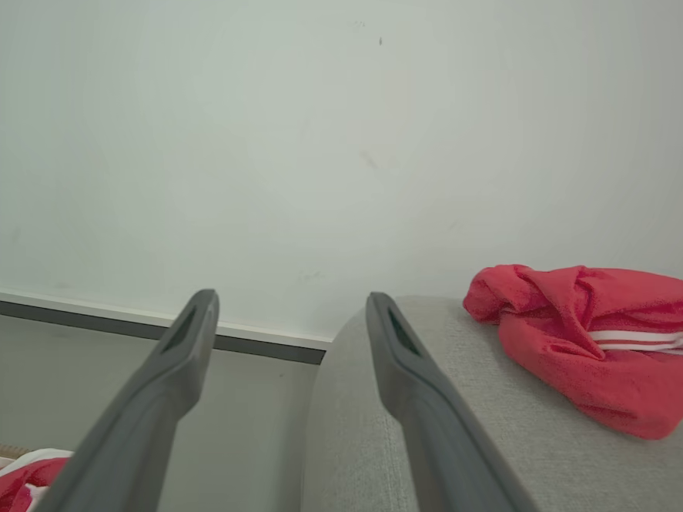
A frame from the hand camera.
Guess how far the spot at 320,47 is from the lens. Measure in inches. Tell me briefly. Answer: 21 inches, roughly.
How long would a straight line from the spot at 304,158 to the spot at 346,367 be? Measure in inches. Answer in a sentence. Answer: It comes to 14 inches.
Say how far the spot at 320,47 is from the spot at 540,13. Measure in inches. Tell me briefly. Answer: Approximately 12 inches.
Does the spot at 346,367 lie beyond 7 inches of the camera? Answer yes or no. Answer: Yes
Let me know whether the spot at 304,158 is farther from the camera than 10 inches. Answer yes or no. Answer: Yes
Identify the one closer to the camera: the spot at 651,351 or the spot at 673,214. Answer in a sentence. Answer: That's the spot at 651,351.
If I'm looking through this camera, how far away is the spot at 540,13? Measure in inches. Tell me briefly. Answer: 21 inches, roughly.
